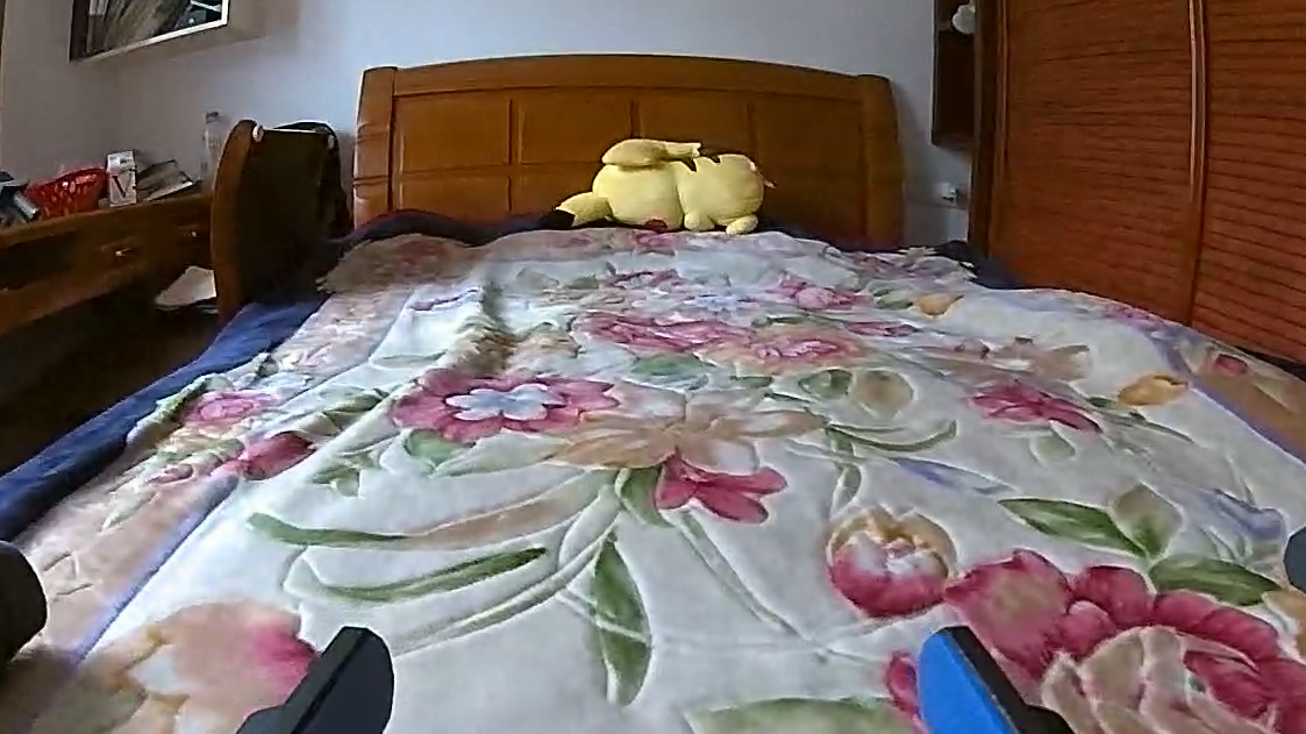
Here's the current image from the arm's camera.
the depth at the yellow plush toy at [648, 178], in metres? 1.527 m
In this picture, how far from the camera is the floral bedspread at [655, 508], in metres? 0.473 m
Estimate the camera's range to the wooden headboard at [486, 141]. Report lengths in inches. 65.3 in
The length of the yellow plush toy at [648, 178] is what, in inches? 15.1 in
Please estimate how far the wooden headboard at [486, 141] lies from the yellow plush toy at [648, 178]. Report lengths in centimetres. 46.0 cm
